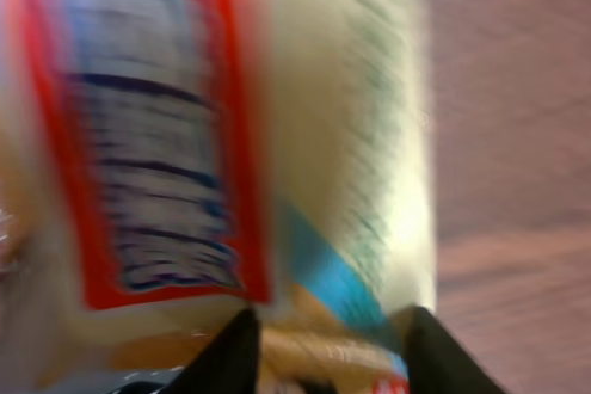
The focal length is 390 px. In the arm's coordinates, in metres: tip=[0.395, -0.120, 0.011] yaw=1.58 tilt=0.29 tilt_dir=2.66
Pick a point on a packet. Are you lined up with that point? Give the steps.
Packet: pixel (217, 91)
Where the gripper would land: (318, 313)
Error right in the picture ≈ -0.023 m
Error up in the picture ≈ 0.057 m
Picture right, in the arm's axes = (cos(yaw), sin(yaw)) = (cos(1.58), sin(1.58)) = (-0.009, 1.000)
Picture up, in the arm's axes = (-sin(yaw), cos(yaw)) = (-1.000, -0.009)
Move = error right * picture right + error up * picture up = -0.023 * (-0.009, 1.000) + 0.057 * (-1.000, -0.009) = (-0.057, -0.024) m
Goal = tip + move = (0.395, -0.120) + (-0.057, -0.024) = (0.338, -0.144) m
Length of the move = sqrt((-0.057)^2 + (-0.024)^2) = 0.062 m
Lined up (within 0.02 m)? 0.062 >= 0.02, so no
